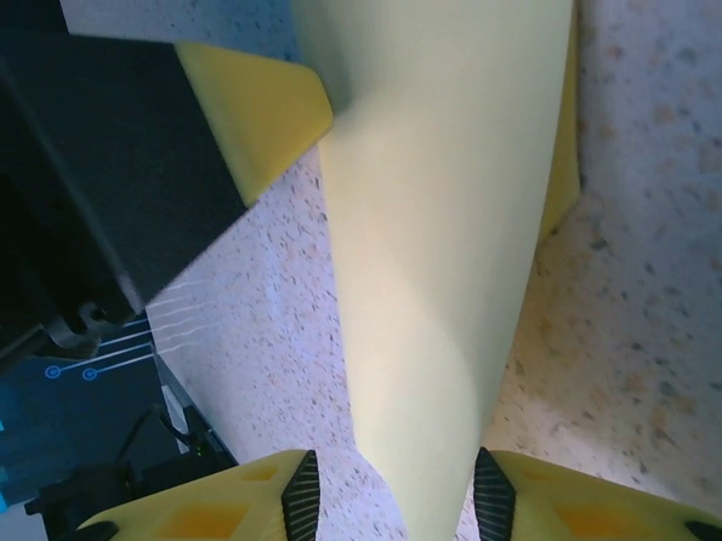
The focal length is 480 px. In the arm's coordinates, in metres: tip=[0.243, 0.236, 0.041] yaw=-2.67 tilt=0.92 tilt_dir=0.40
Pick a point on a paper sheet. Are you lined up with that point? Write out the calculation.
Paper sheet: pixel (443, 90)
Going straight down, the gripper lands at: (518, 403)
Offset right in the image ≈ -0.026 m
Offset up in the image ≈ 0.068 m
Image right, in the arm's axes = (cos(yaw), sin(yaw)) = (cos(-2.67), sin(-2.67)) = (-0.891, -0.454)
Image up, in the arm's axes = (-sin(yaw), cos(yaw)) = (0.454, -0.891)
Move = offset right × image right + offset up × image up = -0.026 × (-0.891, -0.454) + 0.068 × (0.454, -0.891) = (0.054, -0.049) m
Target = tip + move = (0.243, 0.236) + (0.054, -0.049) = (0.297, 0.187) m
Distance to move = √(0.054² + (-0.049)²) = 0.073 m
Lined up (within 0.02 m)? 0.073 ≥ 0.02, so no
